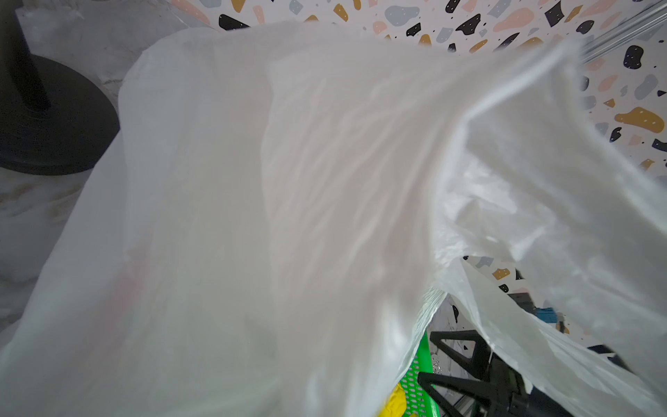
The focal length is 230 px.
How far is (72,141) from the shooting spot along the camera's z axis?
0.237m

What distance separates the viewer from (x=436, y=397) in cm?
28.0

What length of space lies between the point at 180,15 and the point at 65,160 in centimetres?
28.3

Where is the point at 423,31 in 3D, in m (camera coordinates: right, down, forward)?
(0.195, -0.360, 0.484)

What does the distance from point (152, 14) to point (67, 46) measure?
0.408 feet

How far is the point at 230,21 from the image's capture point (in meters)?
0.419

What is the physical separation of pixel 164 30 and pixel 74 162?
23.2 cm

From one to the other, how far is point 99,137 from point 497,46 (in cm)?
75.4

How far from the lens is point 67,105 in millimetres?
240

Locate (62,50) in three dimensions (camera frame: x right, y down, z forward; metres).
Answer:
(-0.298, -0.175, 0.263)

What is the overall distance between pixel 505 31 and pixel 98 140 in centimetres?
74.6

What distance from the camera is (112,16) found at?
304 millimetres

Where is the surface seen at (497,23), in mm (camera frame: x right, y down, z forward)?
(351, -380, 492)

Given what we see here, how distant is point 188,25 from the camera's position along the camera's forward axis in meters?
0.374

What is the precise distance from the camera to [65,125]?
0.235 m

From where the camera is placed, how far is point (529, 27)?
50.9 centimetres

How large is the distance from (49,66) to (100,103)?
0.152 feet

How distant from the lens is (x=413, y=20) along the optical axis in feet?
1.514
